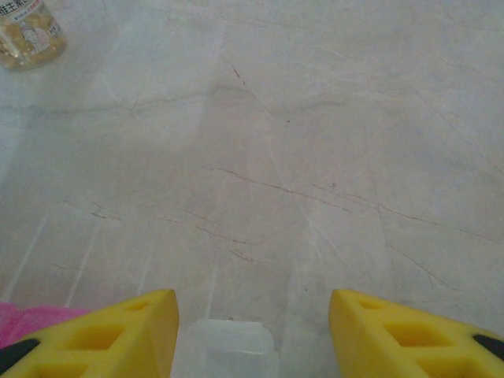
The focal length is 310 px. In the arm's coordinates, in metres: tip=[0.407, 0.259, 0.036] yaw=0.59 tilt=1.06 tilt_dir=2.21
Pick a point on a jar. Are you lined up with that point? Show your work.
Jar: pixel (32, 38)
Where the gripper would land if lowered straight down: (258, 323)
Gap right in the image ≈ -0.148 m
Gap up in the image ≈ 0.178 m
Image right, in the arm's axes = (cos(yaw), sin(yaw)) = (cos(0.59), sin(0.59)) = (0.831, 0.556)
Image up, in the arm's axes = (-sin(yaw), cos(yaw)) = (-0.556, 0.831)
Move = gap right × image right + gap up × image up = -0.148 × (0.831, 0.556) + 0.178 × (-0.556, 0.831) = (-0.222, 0.066) m
Goal = tip + move = (0.407, 0.259) + (-0.222, 0.066) = (0.185, 0.325) m
Length of the move = √((-0.222)² + 0.066²) = 0.232 m
Lined up (within 0.02 m)? 0.232 ≥ 0.02, so no
